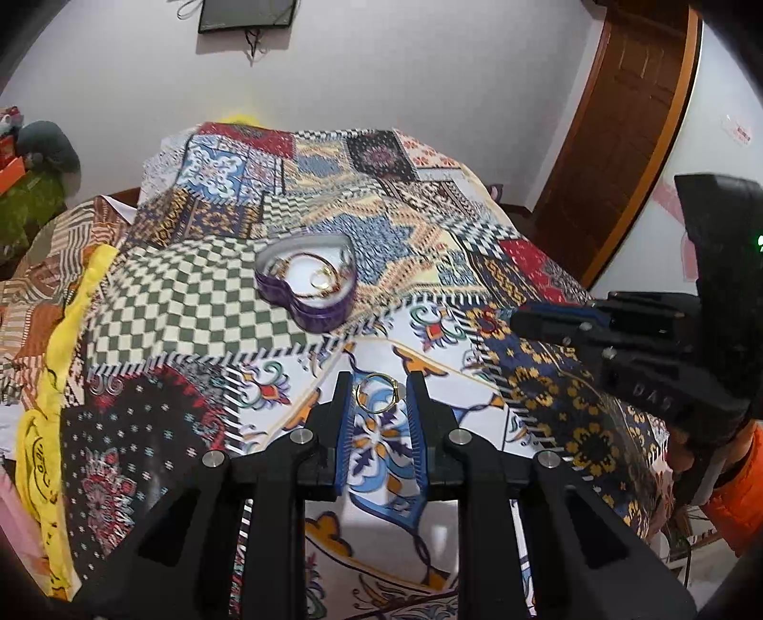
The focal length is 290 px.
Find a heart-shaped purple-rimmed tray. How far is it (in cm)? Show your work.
Position in the image: (316, 319)
Opposite edges: (257, 283), (356, 283)
Apparent span = 356 - 257 = 99 px
True span ≈ 9.1 cm
Depth = focal length · true span / apparent span = 290 · 9.1 / 99 = 26.7 cm
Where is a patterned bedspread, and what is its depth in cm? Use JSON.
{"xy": [186, 365], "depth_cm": 19.6}
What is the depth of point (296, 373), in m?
0.221
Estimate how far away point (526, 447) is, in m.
0.153
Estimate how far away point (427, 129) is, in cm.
138.4
